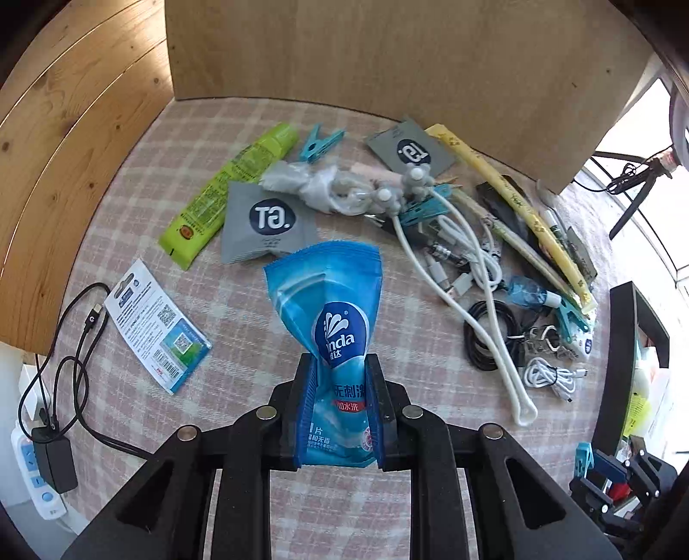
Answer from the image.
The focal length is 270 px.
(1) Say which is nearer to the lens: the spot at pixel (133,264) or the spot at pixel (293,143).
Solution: The spot at pixel (133,264).
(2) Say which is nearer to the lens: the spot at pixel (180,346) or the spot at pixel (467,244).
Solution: The spot at pixel (180,346).
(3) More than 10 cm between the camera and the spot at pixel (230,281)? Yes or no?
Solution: Yes.
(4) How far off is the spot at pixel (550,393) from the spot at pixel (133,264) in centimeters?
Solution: About 44 cm.
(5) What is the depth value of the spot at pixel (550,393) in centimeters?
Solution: About 20 cm.
